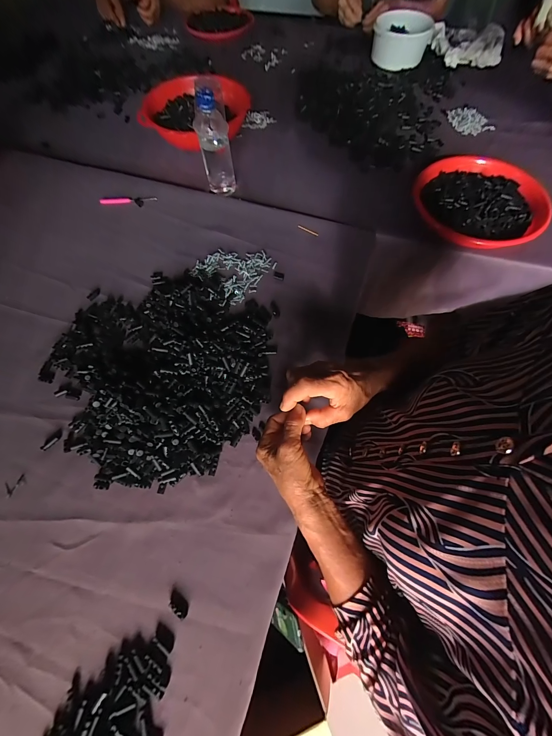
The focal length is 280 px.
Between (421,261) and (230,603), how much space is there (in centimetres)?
66.2

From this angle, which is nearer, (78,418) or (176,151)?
(78,418)

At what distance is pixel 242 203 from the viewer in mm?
588

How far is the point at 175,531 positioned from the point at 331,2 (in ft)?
6.121

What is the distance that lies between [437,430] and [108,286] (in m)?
0.558

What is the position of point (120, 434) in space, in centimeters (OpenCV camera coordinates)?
(-21.2, 9.0, 38.0)

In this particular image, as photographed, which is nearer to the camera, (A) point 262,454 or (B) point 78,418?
(A) point 262,454

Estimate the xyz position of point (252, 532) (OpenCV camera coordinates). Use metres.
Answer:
(-0.031, 0.212, 0.360)

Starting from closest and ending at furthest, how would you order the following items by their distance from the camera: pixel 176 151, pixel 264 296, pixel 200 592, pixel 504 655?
pixel 504 655, pixel 200 592, pixel 264 296, pixel 176 151

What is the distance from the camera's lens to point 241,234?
55.7 cm

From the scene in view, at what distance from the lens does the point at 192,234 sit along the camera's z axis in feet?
1.833

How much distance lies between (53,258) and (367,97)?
2.792ft

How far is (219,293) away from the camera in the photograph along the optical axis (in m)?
0.490

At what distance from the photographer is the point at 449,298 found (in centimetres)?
68.4

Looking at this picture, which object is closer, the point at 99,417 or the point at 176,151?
the point at 99,417

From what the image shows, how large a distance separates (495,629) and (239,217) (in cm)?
64.7

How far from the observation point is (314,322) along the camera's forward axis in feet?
1.592

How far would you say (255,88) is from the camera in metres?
0.983

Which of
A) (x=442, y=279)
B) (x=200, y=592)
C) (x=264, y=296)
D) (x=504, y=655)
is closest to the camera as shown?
(x=504, y=655)

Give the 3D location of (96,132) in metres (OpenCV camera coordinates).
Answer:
(-0.495, -0.647, 0.767)

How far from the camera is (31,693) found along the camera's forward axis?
30.4 cm

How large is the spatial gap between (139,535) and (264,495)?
0.545 ft

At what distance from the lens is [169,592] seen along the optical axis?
334mm
